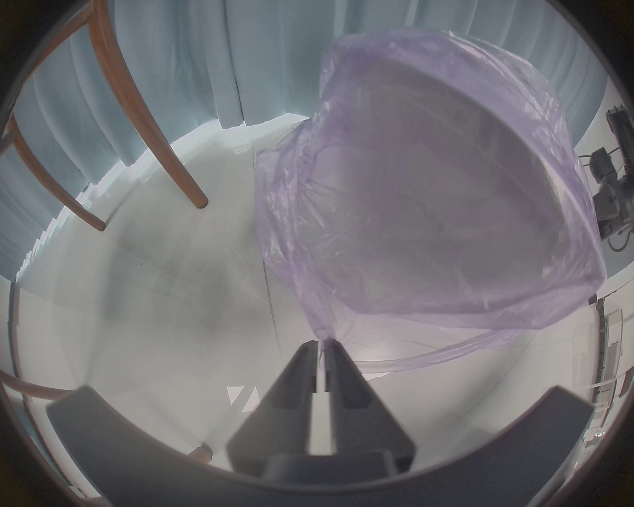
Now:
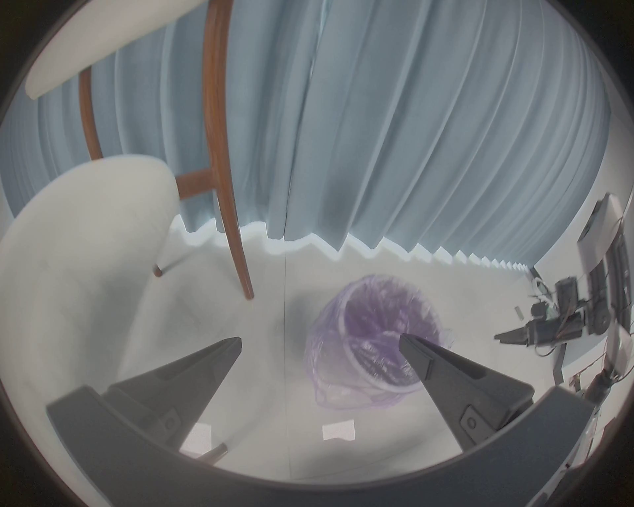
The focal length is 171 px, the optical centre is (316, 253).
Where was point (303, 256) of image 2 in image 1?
[278, 139]
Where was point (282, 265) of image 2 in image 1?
[249, 154]
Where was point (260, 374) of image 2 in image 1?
[230, 320]
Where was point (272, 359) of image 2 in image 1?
[247, 289]
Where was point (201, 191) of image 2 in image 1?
moved
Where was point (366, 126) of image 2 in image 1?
out of view
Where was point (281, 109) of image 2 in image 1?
out of view
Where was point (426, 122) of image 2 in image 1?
out of view
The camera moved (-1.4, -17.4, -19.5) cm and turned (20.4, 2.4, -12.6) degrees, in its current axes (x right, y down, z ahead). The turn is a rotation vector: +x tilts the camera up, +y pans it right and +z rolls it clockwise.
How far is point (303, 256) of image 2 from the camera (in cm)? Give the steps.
Match in image 1: (278, 139)
Lens distortion: too large to triangulate
Depth: about 66.7 cm
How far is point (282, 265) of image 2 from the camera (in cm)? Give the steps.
Match in image 1: (249, 154)
Lens distortion: too large to triangulate
Depth: about 61.7 cm
